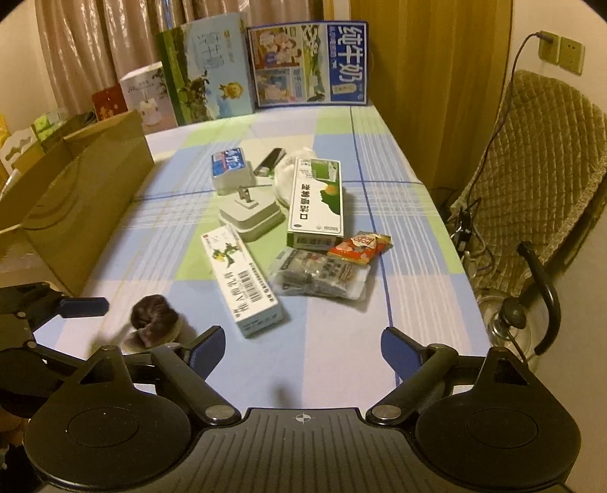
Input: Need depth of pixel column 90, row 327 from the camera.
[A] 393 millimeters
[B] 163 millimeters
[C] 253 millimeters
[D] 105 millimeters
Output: C
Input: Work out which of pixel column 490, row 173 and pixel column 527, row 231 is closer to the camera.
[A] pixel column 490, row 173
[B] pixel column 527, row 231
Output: B
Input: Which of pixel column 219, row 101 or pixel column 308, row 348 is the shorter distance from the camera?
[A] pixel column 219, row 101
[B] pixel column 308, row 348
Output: B
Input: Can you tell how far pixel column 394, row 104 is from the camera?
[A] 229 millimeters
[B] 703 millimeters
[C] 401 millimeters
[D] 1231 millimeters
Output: B
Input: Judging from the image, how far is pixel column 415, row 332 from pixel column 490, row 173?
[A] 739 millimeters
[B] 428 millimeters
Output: A
